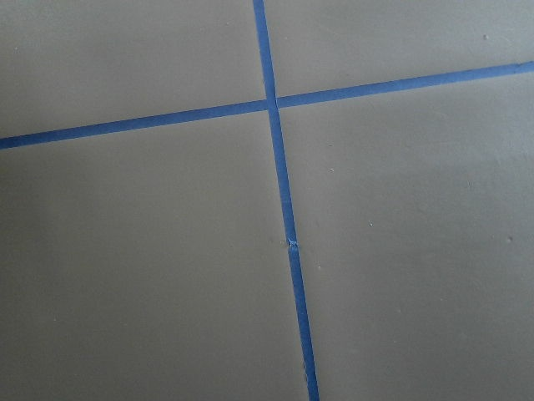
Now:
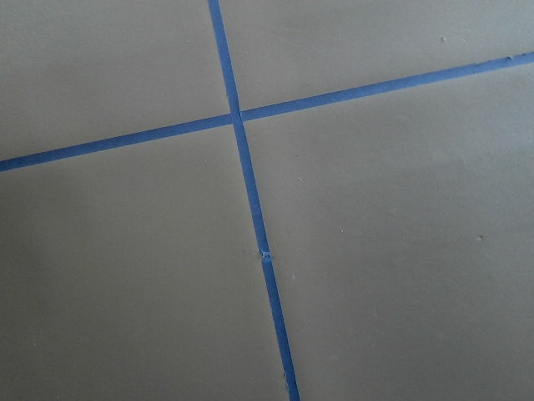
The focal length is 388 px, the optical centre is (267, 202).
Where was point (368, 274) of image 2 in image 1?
[394, 269]
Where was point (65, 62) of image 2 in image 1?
[102, 37]
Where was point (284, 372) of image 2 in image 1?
[303, 362]
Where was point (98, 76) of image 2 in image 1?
[135, 54]
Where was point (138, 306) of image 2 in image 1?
[161, 288]
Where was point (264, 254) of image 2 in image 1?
[291, 243]
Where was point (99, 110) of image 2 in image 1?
[134, 88]
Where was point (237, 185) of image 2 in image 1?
[268, 172]
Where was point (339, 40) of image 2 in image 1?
[380, 31]
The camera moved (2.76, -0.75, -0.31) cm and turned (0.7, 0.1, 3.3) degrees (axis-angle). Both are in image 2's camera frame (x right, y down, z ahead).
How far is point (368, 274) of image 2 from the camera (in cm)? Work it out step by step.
Match in image 1: (394, 269)
Lens distortion: small
Corrected for the turn = (394, 269) rotated by (-0.7, -0.1, -3.3) degrees = (397, 266)
Shift in x = 397 - 368 = 29 px
Pixels from centre = 397 - 267 = 130 px
Depth = (focal length · move right - pixels from centre · move ahead) / shift = (388 · 2.76 - 130 · (-0.31)) / 29 = (1070.88 - (-40.3)) / 29 = 1111.18 / 29 = 38.3 cm
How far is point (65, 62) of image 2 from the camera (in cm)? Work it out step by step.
Match in image 1: (102, 37)
Lens distortion: small
Corrected for the turn = (102, 37) rotated by (-0.7, -0.1, -3.3) degrees = (93, 52)
Shift in x = 93 - 65 = 28 px
Pixels from centre = 93 - 267 = -174 px
Depth = (focal length · move right - pixels from centre · move ahead) / shift = (388 · 2.76 - (-174) · (-0.31)) / 28 = (1070.88 - 53.94) / 28 = 1016.94 / 28 = 36.3 cm
